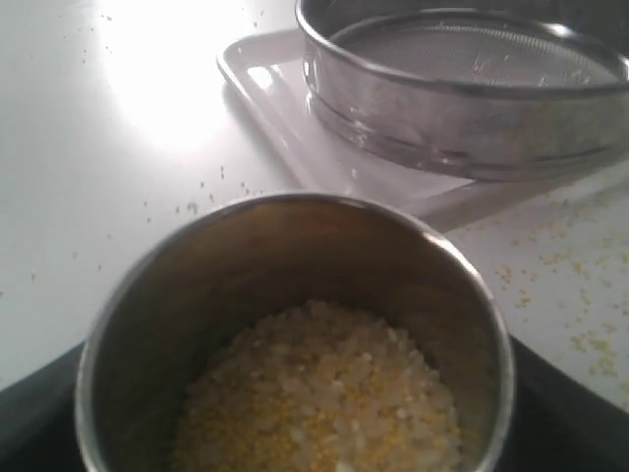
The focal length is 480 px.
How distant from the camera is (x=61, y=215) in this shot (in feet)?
0.773

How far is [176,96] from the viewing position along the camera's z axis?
1.031 ft

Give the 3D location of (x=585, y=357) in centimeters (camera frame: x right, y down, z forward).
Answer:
(10.2, 5.3, 18.4)

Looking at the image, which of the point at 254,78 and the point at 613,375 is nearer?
the point at 613,375

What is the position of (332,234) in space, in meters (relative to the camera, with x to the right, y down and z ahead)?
(0.004, 0.004, 0.104)

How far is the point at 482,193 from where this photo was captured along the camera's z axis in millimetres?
240

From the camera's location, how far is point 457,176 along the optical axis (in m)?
0.235

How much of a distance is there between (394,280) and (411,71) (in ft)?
0.838

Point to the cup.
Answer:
[245,256]

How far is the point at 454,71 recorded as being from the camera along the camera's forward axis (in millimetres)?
328

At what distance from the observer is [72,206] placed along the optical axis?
24.0 centimetres

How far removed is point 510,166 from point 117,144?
0.689 ft

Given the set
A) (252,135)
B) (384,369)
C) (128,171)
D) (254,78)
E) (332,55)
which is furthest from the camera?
(254,78)

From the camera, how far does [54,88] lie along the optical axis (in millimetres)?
320

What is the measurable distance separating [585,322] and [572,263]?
0.102ft

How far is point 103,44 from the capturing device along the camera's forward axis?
36.7 cm

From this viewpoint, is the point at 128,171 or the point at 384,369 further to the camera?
the point at 128,171

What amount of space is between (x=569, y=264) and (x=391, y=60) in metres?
0.187
